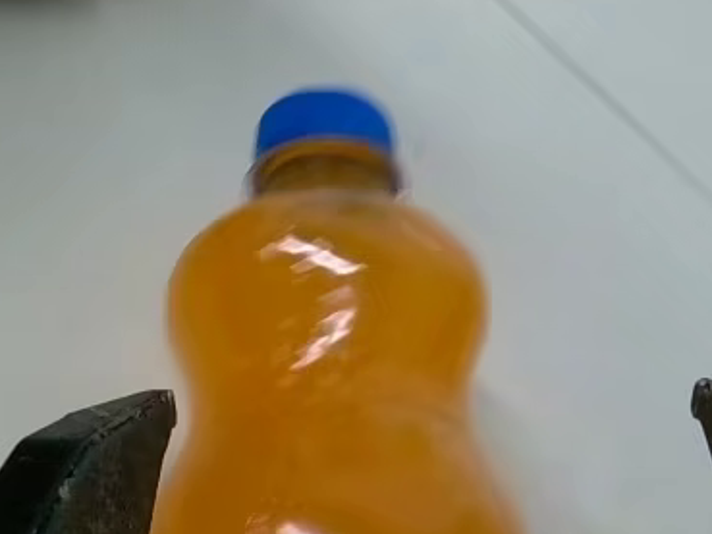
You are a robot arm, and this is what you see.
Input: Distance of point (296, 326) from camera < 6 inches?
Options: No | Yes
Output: Yes
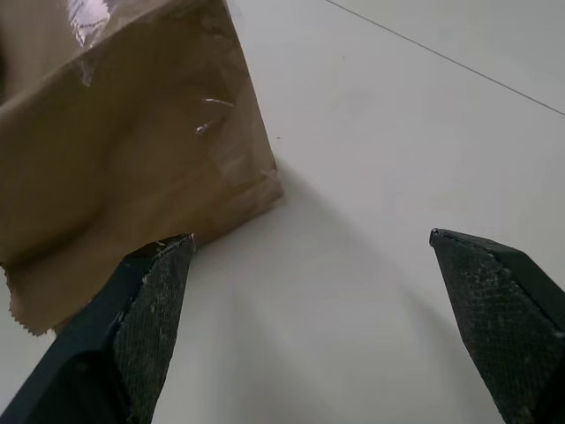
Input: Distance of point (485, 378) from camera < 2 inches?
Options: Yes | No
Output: No
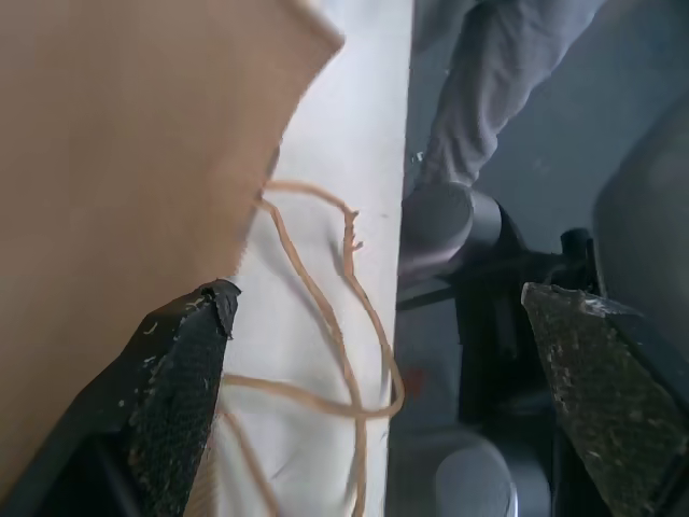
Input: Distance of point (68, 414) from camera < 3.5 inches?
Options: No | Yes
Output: Yes
